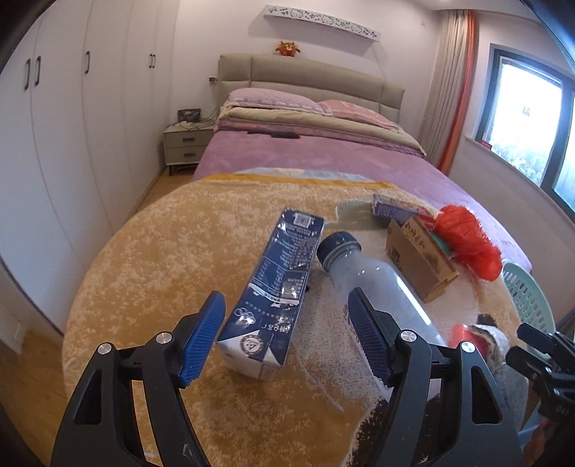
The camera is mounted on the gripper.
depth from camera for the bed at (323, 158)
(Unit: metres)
It's 1.063 m away.
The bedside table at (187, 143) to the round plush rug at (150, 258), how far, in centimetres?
It's about 188.9 cm.
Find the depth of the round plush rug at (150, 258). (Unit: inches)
Somewhere near 7.5 in.
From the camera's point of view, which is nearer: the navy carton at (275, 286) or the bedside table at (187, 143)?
the navy carton
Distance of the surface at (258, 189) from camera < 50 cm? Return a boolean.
True
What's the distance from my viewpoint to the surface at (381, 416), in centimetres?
The camera is 11.5 cm from the surface at (381, 416).
